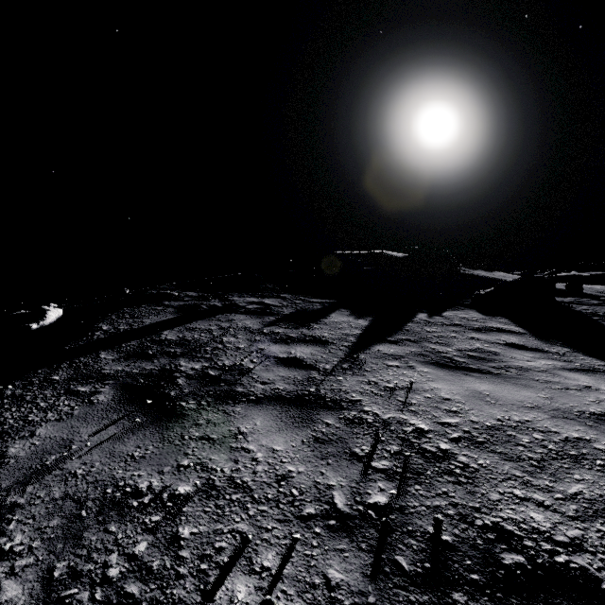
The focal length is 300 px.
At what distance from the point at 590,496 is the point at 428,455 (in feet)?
3.22

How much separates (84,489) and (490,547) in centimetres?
256

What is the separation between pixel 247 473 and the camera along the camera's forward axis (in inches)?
88.0

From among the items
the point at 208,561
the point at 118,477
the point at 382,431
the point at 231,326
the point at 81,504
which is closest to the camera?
the point at 208,561

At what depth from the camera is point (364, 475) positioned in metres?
2.22

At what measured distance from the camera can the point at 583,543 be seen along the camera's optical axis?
1673 millimetres

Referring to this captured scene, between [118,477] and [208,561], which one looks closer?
[208,561]

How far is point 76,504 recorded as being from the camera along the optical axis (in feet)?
6.43

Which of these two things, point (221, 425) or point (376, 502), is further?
point (221, 425)

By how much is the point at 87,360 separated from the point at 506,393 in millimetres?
5558

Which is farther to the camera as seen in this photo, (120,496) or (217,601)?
(120,496)

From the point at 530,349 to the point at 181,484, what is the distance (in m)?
5.83

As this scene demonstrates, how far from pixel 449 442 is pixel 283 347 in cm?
301

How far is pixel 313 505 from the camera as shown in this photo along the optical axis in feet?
6.40

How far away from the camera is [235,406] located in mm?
3227

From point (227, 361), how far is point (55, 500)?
2579 millimetres

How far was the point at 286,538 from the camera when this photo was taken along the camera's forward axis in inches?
67.7

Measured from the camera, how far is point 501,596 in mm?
1428

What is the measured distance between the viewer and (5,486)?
213 centimetres

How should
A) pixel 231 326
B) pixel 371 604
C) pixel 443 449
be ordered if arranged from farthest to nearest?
pixel 231 326 → pixel 443 449 → pixel 371 604

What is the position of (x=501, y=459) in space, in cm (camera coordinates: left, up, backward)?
(-155, -122, -235)

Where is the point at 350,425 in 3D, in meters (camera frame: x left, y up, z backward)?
(-0.45, -1.17, -2.87)

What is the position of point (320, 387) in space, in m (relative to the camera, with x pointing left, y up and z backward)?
(-0.23, -1.04, -3.72)
